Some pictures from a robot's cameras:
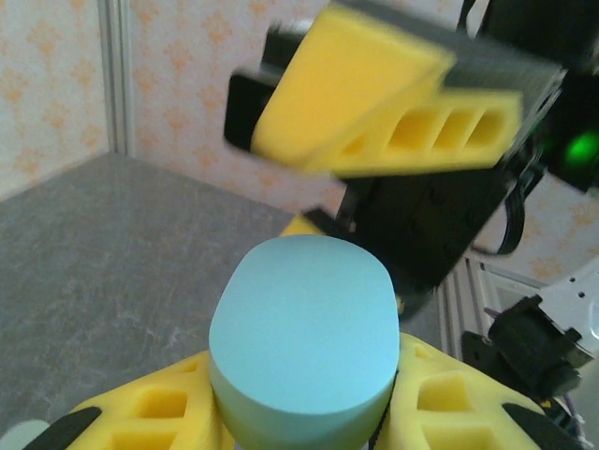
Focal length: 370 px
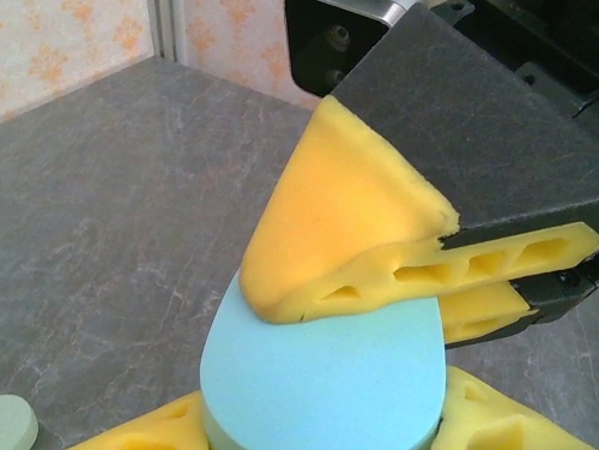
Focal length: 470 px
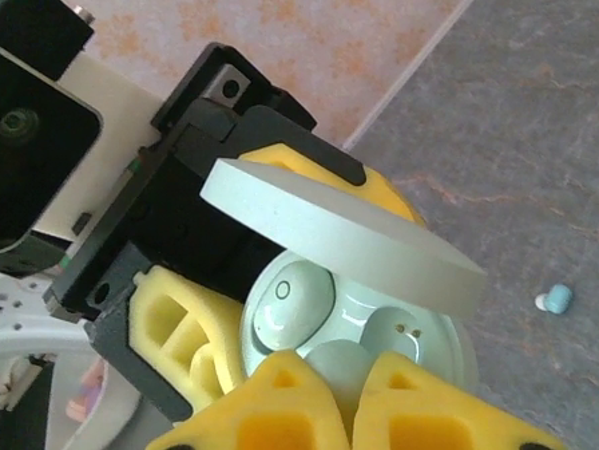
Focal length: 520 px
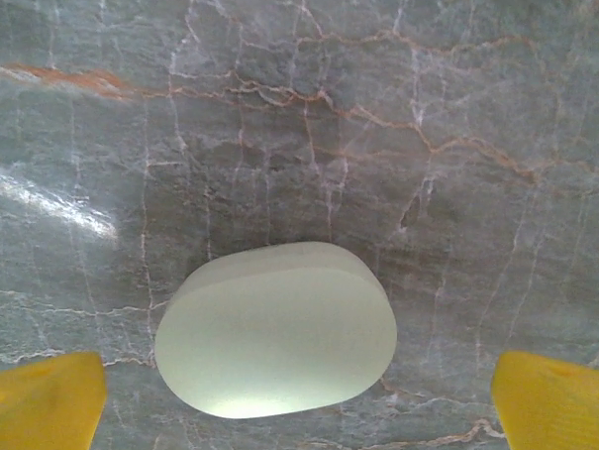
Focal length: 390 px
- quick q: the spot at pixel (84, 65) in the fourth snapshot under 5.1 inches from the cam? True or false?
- True
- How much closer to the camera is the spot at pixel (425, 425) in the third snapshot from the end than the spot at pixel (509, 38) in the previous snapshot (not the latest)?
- 17.8 inches
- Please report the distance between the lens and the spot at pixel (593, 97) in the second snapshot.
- 3.6 inches
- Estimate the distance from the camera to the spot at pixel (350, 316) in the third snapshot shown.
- 4.1 inches
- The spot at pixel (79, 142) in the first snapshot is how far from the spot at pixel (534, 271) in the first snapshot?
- 36.0 inches
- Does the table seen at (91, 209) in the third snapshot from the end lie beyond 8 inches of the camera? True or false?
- True
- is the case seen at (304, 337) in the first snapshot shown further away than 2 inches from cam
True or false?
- True
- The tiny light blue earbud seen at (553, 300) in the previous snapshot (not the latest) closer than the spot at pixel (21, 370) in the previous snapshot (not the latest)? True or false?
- True
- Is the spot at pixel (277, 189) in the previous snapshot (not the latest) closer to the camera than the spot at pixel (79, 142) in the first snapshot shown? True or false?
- True
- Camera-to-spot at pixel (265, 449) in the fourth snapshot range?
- 5.3 inches
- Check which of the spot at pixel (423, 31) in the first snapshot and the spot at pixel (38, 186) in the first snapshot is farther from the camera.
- The spot at pixel (38, 186) in the first snapshot
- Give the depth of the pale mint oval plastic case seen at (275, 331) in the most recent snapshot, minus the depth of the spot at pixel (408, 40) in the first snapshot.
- 0.9 inches
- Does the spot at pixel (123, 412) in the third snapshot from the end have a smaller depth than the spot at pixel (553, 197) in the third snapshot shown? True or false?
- True
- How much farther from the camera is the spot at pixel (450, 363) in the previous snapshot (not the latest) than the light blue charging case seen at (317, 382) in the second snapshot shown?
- 0.9 inches
